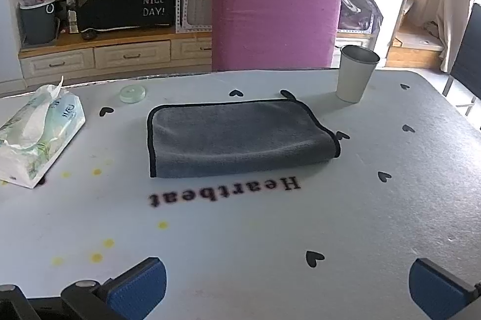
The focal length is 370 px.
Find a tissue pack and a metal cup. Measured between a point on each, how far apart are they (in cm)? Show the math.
Tissue pack: pixel (34, 139), depth ≈ 45.1 cm
Metal cup: pixel (355, 73), depth ≈ 71.2 cm
Offset across the image ≈ 53.3 cm
Depth offset = 71.2 - 45.1 = 26.1 cm
Total distance = √(offset across the image² + depth offset²) = √(53.3² + 26.1²) = 59.3 cm
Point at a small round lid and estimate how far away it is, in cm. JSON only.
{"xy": [132, 94], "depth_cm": 66.4}
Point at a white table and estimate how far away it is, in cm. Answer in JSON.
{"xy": [239, 235], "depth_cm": 47.1}
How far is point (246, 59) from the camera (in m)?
2.043
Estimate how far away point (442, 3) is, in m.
2.774
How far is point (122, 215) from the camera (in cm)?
46.1
